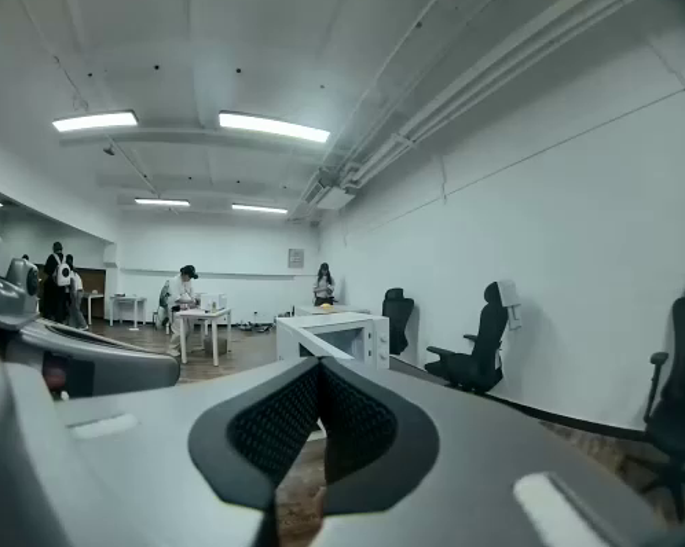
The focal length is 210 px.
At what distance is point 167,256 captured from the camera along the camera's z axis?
14.350 feet

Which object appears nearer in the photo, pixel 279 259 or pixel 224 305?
pixel 224 305

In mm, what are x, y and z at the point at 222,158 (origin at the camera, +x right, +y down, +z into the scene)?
(-2213, -2127, 3163)

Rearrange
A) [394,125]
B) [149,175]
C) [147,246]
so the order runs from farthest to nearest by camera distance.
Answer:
1. [147,246]
2. [149,175]
3. [394,125]

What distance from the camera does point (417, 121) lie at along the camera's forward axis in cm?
175.5

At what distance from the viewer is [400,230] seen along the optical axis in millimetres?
2948

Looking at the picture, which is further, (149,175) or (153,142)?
(149,175)

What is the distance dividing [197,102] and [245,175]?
1.928m

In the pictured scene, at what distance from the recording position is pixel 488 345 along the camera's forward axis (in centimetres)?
138.6

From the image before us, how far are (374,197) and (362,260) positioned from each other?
1192mm

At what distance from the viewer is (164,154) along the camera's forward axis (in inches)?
106.79

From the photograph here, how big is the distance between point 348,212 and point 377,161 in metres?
1.866

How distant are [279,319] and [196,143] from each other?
10.830 ft

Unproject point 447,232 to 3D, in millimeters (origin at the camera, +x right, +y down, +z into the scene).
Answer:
(1194, -445, 2218)

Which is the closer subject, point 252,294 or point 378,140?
point 378,140

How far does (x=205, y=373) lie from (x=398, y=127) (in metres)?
4.340

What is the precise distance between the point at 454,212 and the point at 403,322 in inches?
55.03

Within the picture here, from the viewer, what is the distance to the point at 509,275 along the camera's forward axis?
1592 millimetres

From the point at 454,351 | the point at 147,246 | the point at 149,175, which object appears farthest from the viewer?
the point at 147,246

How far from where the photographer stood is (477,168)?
70.95 inches

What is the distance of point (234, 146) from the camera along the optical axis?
2660 millimetres

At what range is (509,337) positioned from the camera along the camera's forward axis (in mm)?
1549

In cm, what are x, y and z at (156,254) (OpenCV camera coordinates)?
(-485.5, -42.3, 423.6)
